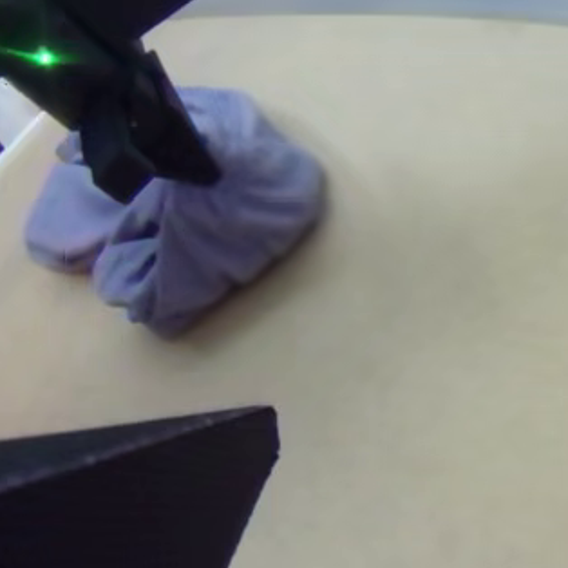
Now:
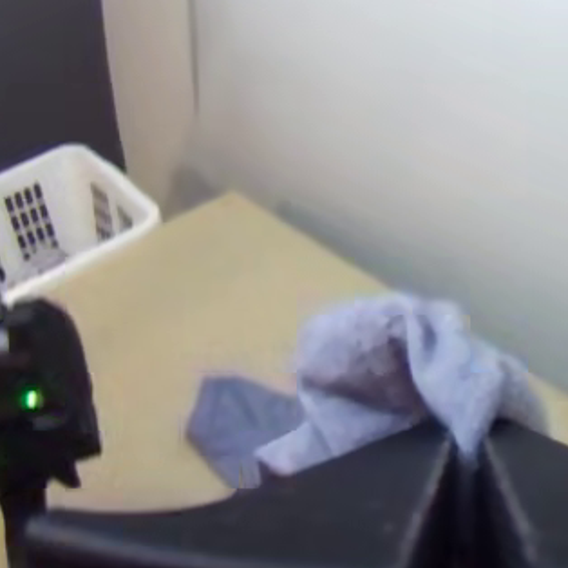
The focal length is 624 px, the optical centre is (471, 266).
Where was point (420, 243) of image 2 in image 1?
out of view
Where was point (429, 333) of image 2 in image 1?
moved
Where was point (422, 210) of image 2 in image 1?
out of view
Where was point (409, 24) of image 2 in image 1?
out of view
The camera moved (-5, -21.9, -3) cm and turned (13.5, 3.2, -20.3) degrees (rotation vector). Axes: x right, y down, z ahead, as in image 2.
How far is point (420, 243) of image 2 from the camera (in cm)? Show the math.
Match in image 1: out of view, so can't triangulate
Depth ≈ 87.6 cm
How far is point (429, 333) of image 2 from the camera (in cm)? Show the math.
Match in image 1: it moved, so can't triangulate
Depth ≈ 10.0 cm
